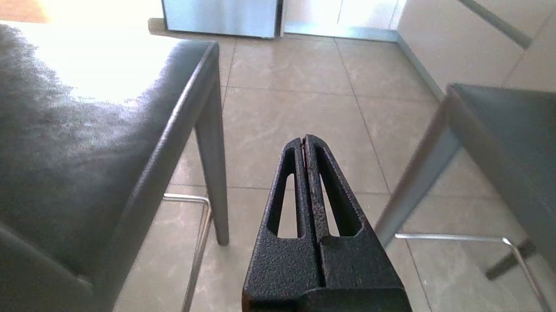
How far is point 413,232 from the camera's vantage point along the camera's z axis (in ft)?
3.108

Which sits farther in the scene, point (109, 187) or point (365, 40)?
point (365, 40)

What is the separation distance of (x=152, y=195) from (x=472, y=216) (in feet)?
3.580

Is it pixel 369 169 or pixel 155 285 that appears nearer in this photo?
pixel 155 285

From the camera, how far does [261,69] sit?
1.628 metres

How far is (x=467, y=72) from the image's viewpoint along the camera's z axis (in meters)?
1.256

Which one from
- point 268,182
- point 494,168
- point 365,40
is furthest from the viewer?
point 365,40

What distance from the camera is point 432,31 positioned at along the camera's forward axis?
1556 millimetres

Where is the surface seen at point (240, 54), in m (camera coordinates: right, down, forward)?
(-0.210, -0.583, 1.747)

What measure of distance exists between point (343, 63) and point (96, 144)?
5.527ft

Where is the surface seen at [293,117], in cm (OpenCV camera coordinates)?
(7.2, -17.0, 134.1)

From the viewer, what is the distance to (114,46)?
0.398 meters

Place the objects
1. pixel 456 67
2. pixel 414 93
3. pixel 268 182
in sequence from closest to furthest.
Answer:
pixel 268 182
pixel 456 67
pixel 414 93

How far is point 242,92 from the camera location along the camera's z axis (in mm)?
1454

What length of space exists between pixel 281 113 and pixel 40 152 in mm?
1137

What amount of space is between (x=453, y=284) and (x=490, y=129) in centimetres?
65.0

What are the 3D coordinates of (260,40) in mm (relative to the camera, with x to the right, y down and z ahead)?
(-108, -718, 1901)

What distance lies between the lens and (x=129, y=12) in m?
1.961

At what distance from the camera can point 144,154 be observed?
0.849 ft

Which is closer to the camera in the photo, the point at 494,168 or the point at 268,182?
the point at 494,168

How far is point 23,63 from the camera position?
349 millimetres

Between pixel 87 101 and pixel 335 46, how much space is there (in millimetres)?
1839

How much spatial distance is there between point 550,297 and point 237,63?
1560mm
